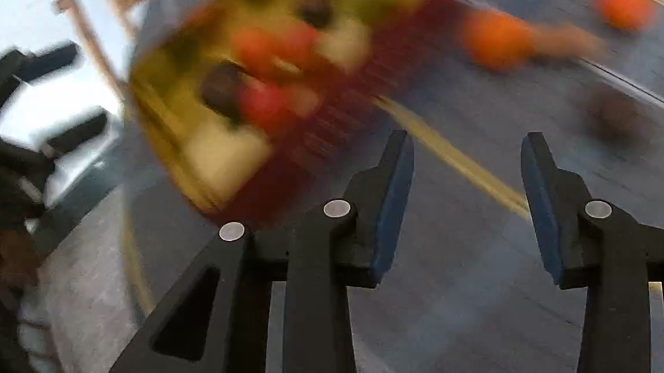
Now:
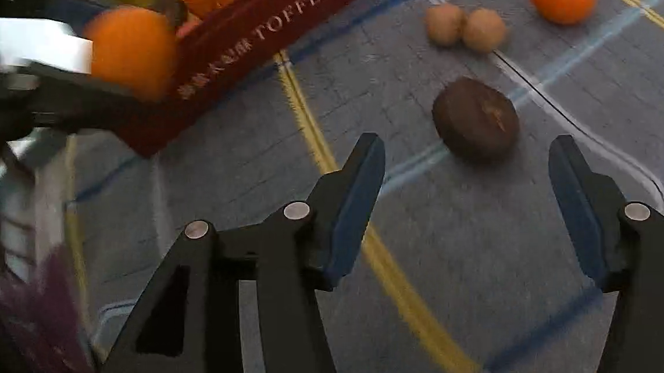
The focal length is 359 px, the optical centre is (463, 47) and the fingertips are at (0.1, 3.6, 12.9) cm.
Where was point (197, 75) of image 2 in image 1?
[324, 144]
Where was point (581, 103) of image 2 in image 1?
out of view
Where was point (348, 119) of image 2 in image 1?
[503, 151]
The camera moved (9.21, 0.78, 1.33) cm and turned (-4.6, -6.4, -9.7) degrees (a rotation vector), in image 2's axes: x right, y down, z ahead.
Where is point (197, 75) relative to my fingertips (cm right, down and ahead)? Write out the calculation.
Match in image 1: (324, 144)
Lens distortion: too large to triangulate
Depth by eye ≈ 16.7 cm
Right of the camera ≈ -15.6 cm
Down from the camera ≈ 1.7 cm
Offset = (right, down, depth) − fingertips = (-15.6, 1.7, 16.7) − (0.1, 3.6, 12.9) = (-15.7, -1.9, 3.8) cm
Between the fingers? no
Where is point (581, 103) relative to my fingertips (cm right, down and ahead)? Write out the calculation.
Match in image 1: out of view, so can't triangulate
Depth by eye ≈ 17.8 cm
Right of the camera ≈ 6.2 cm
Down from the camera ≈ 2.9 cm
Offset = (right, down, depth) − fingertips = (6.2, 2.9, 17.8) − (0.1, 3.6, 12.9) = (6.1, -0.7, 4.9) cm
Between the fingers? no
